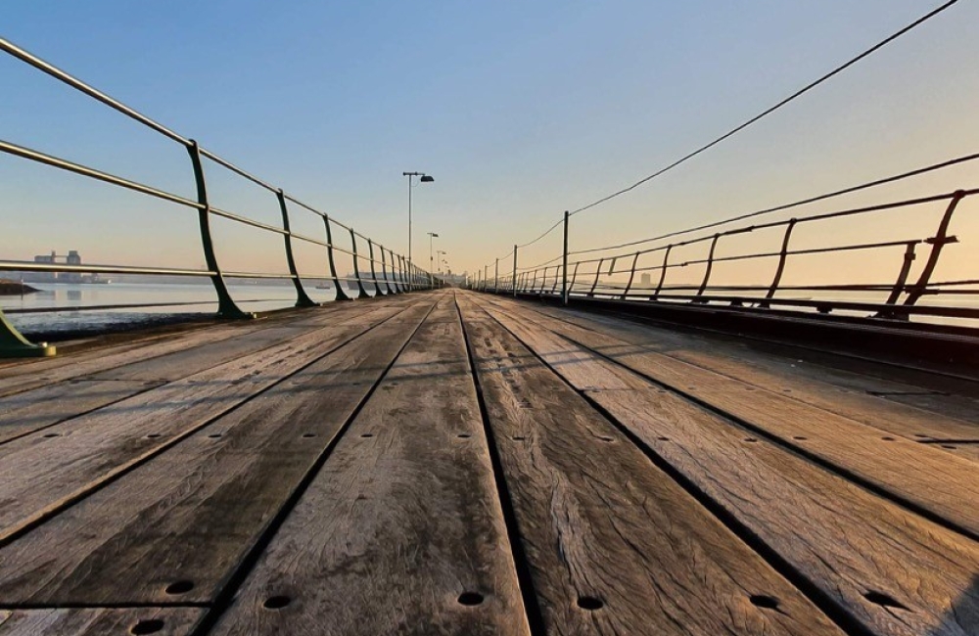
Q: Edge to edge, how wide is the curved railing post located at (x=209, y=243)? Tell me briefly.
A: 0.07m wide.
Q: Length of the curved railing post located at (x=209, y=243)? Tell me briefly.
A: I'd put the curved railing post located at (x=209, y=243) at 1.19m.
